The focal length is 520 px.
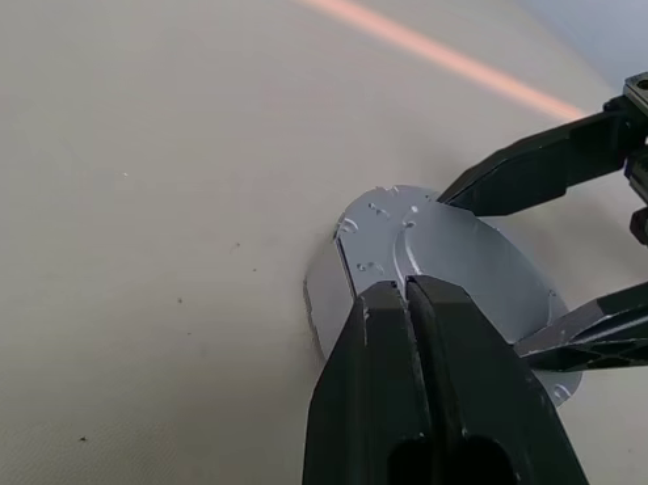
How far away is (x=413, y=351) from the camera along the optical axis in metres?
0.072

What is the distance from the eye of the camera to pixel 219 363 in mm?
146

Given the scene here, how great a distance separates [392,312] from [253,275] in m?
0.097

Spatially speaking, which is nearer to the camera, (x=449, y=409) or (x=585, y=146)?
(x=449, y=409)

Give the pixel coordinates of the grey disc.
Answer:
(450,273)

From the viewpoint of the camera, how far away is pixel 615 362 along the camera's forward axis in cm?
13.2

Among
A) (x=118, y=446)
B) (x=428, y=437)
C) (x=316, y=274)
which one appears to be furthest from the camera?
(x=316, y=274)

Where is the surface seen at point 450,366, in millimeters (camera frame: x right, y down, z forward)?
(17, 16, 67)

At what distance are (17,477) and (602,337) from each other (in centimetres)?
13.4

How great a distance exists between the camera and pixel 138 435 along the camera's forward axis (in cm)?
12.3

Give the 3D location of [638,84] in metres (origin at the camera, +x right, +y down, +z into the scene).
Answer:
(0.105, -0.053, 0.166)

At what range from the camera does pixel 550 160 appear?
0.587 feet

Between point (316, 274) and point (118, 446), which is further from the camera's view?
point (316, 274)

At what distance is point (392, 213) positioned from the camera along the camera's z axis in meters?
0.168

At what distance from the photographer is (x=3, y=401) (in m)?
0.118

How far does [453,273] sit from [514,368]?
3.68 inches

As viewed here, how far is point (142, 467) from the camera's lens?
0.119 metres
